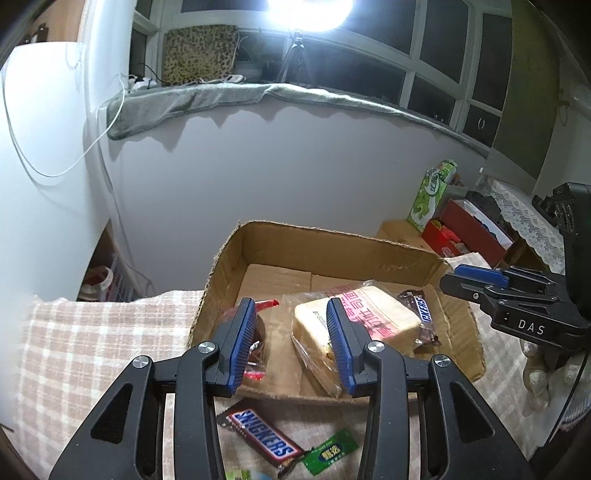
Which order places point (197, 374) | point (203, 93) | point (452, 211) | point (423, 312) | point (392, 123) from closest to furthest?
point (197, 374), point (423, 312), point (203, 93), point (392, 123), point (452, 211)

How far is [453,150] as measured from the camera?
71.7 cm

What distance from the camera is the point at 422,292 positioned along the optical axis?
0.823 feet

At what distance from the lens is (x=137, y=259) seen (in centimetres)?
63.7

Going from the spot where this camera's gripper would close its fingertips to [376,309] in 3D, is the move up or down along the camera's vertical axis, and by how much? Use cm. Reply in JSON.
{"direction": "down", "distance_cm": 2.5}

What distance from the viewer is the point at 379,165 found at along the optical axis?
0.681 meters

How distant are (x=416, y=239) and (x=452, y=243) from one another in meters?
0.159

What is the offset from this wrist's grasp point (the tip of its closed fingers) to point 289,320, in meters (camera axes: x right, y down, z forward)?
(-0.002, 0.042, 0.095)

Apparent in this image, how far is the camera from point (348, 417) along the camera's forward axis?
0.157 m

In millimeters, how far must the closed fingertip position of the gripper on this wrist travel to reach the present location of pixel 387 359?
72

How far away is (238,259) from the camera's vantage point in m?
0.251

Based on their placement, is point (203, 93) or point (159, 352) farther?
point (203, 93)

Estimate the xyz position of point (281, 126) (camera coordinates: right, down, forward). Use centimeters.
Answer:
(-2.5, -30.2, 52.1)

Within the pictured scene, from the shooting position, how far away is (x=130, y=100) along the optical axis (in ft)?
1.146

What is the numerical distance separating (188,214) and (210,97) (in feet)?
1.086

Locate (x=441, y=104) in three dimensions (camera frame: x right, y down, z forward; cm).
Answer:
(124.9, -117.7, 131.5)

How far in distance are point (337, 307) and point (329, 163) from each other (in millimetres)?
595

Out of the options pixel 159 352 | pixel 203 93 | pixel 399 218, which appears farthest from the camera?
pixel 399 218

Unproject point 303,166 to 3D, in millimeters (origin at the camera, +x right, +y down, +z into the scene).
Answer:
(35, -222, 614)

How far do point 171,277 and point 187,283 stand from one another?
0.209 ft

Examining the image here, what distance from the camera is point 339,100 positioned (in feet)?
1.657

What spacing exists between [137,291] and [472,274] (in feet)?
3.086

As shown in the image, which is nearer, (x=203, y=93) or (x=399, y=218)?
(x=203, y=93)

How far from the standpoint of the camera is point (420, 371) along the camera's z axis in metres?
0.063

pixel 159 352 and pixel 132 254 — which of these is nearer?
pixel 159 352

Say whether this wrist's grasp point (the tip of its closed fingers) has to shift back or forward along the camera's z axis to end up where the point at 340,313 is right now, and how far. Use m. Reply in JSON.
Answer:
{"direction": "back", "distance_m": 0.029}

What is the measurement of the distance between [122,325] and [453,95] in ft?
7.620
